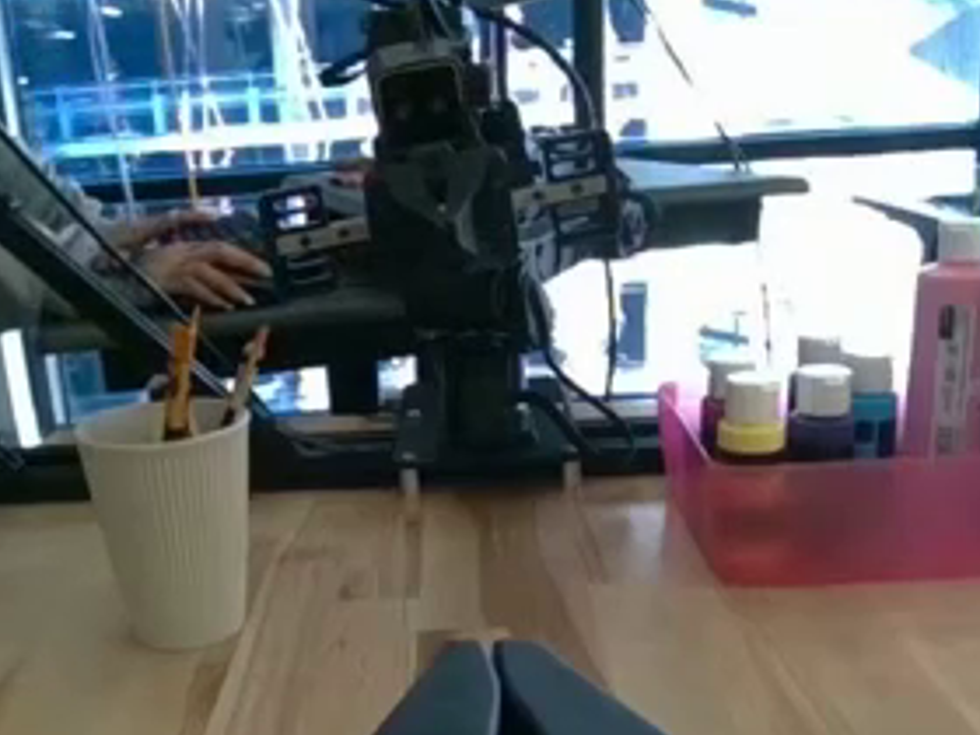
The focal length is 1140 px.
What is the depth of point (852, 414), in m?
0.59
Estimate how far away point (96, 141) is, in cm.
362.8
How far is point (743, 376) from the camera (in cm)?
57.9
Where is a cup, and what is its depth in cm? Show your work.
Pixel: (173, 491)
Edge pixels: (99, 525), (246, 525)
Size in pixels = 246 − 99 = 147 px
Actual size ≈ 6.9 cm
Distance = focal length × actual size ÷ size in pixels = 1140 × 6.9 ÷ 147 = 53.5 cm
